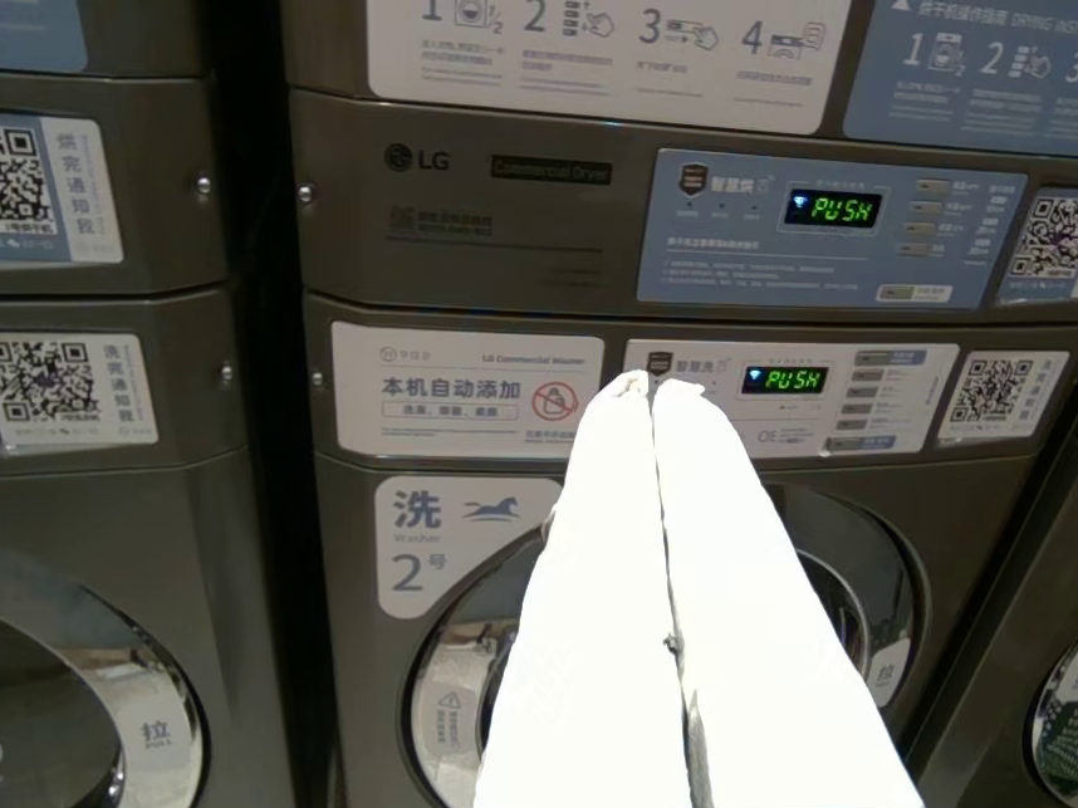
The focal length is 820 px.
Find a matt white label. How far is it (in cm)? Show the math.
Position in the image: (705, 60)
Edges: (370, 67), (834, 67)
Apparent span = 834 - 370 = 464 px
Physical span ≈ 28.5 cm
Depth = focal length * physical span / apparent span = 820 * 28.5 / 464 = 50.4 cm
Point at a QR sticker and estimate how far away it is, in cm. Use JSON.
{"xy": [1007, 381], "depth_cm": 69.7}
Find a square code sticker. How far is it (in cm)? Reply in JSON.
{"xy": [63, 378], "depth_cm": 55.5}
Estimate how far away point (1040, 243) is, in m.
0.621
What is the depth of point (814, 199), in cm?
55.9
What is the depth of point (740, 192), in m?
0.546
